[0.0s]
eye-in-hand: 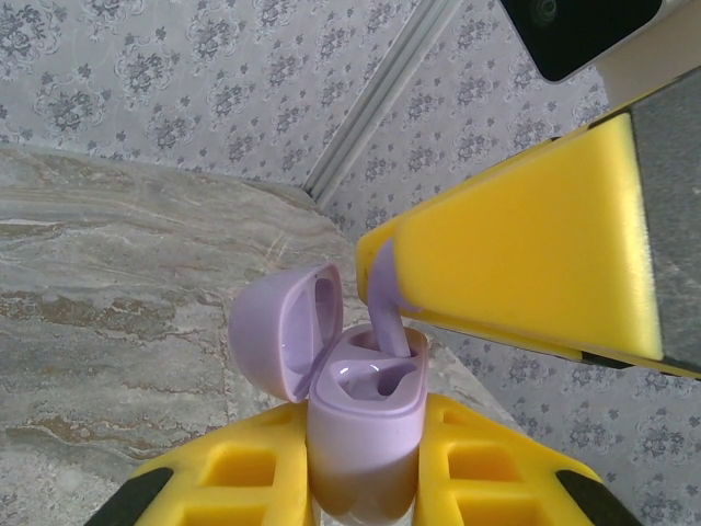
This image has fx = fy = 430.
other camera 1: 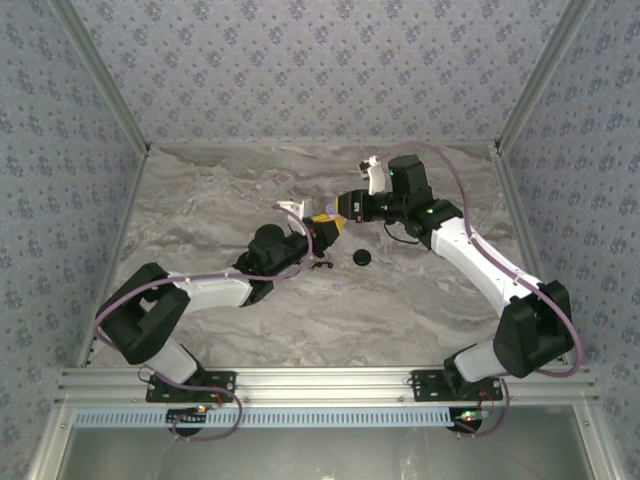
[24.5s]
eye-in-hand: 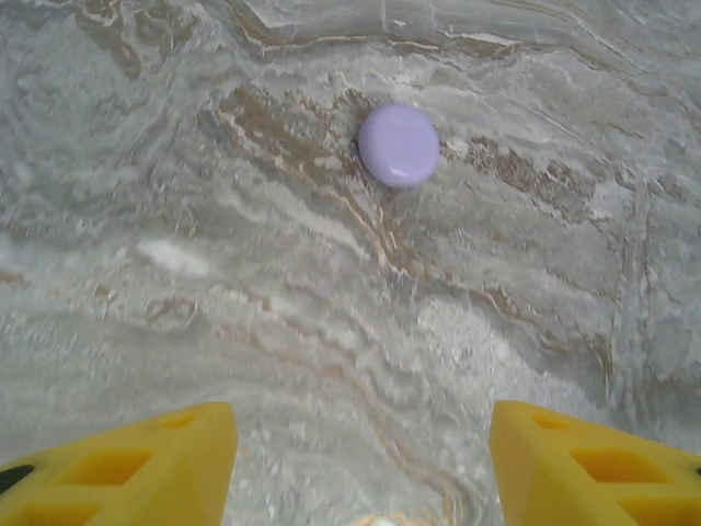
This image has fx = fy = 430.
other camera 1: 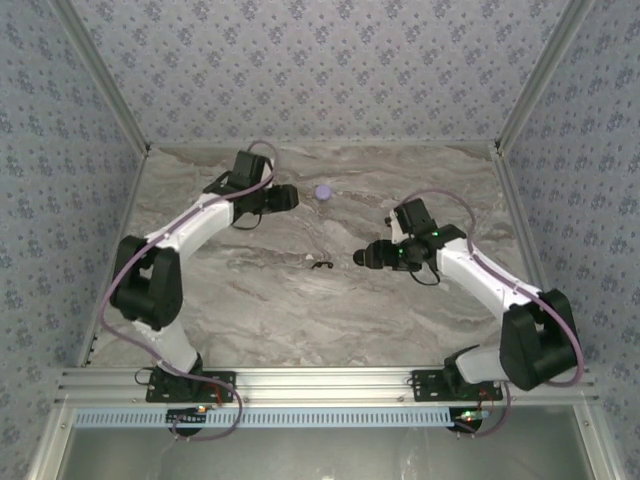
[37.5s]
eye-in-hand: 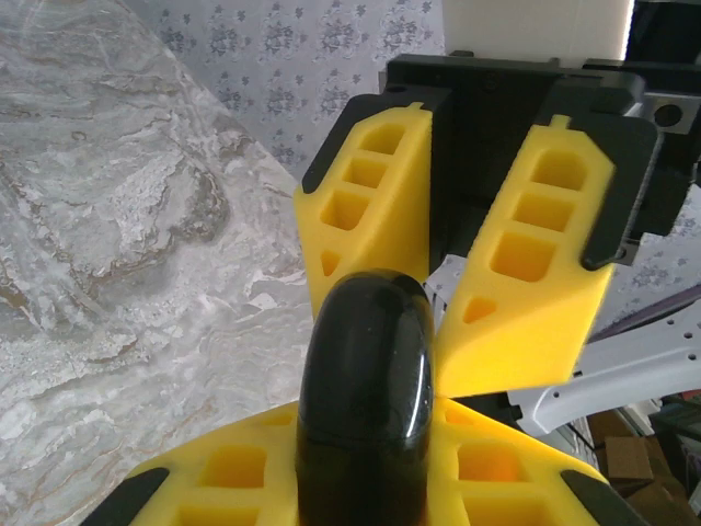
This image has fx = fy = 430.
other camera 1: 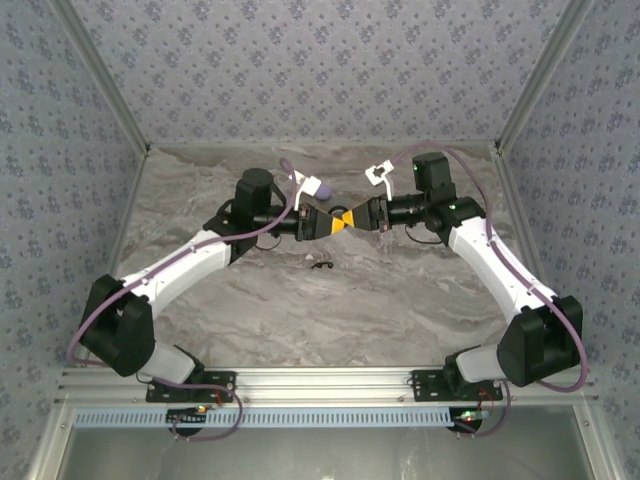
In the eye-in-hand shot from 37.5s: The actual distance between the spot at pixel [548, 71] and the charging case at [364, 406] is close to 10.1 cm.
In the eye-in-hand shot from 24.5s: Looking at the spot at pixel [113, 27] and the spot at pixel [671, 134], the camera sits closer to the spot at pixel [113, 27].
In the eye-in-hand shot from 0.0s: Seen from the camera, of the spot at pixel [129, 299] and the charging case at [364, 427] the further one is the spot at pixel [129, 299].
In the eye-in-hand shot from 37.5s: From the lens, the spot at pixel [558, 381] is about 9.5 cm away.
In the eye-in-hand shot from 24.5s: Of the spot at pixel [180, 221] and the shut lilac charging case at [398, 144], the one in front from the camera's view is the spot at pixel [180, 221].
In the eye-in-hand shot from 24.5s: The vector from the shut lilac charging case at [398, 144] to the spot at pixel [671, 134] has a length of 30.3 cm.
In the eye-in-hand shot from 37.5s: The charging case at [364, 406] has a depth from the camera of 5.7 cm.
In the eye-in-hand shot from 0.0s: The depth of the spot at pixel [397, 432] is 6.7 cm.
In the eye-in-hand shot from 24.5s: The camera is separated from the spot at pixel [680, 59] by 40.9 cm.
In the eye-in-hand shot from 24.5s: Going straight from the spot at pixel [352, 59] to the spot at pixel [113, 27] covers 12.8 cm.
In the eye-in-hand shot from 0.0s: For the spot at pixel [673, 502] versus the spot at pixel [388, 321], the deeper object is the spot at pixel [673, 502].
